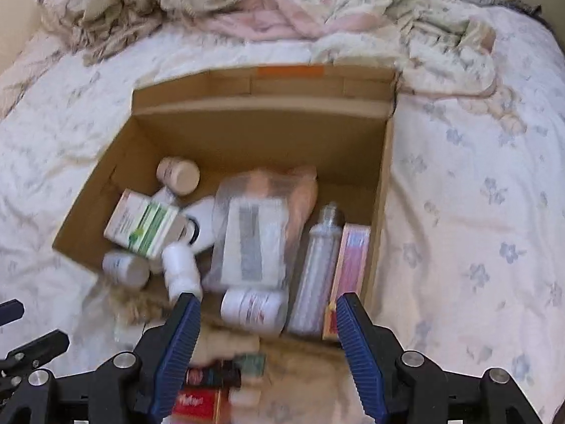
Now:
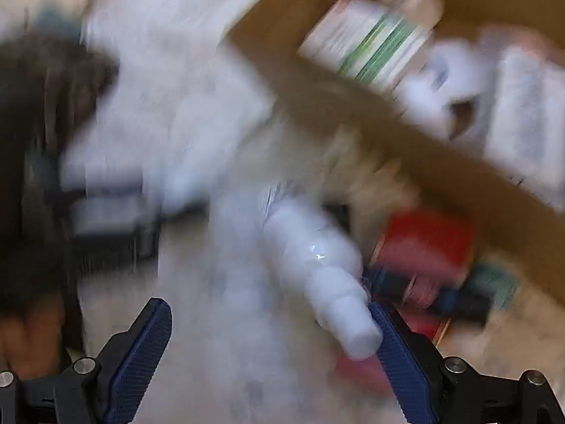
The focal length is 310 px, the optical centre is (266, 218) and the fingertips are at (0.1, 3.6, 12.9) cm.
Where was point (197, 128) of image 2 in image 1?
[54, 298]
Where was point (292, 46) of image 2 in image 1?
[98, 236]
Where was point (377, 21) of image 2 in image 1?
[145, 208]
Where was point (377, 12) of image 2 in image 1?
[145, 200]
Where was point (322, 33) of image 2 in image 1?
[113, 225]
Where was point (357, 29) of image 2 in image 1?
[134, 218]
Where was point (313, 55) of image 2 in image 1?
[111, 242]
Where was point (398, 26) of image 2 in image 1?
[158, 209]
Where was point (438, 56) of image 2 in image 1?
[193, 216]
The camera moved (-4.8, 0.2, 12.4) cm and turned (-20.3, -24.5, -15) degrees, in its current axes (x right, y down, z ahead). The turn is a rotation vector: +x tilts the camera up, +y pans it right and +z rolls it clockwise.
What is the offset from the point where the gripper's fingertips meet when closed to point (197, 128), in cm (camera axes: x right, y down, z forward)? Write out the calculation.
Same point in image 1: (54, 298)
Lens distortion: too large to triangulate
Depth ≈ 28.7 cm
Right of the camera ≈ -6.7 cm
Down from the camera ≈ -8.7 cm
Offset = (right, down, depth) - fingertips = (-6.7, -8.7, 28.7) - (0.1, 3.6, 12.9) = (-6.8, -12.3, 15.8) cm
If I closed now, would that point be between the fingertips? no
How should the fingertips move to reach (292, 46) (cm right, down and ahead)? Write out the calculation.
Same point in image 1: (98, 236)
Lens distortion: too large to triangulate
Depth ≈ 20.1 cm
Right of the camera ≈ 1.9 cm
Down from the camera ≈ -12.6 cm
Offset = (right, down, depth) - fingertips = (1.9, -12.6, 20.1) - (0.1, 3.6, 12.9) = (1.8, -16.2, 7.2) cm
If I closed now, would that point be between the fingertips? no
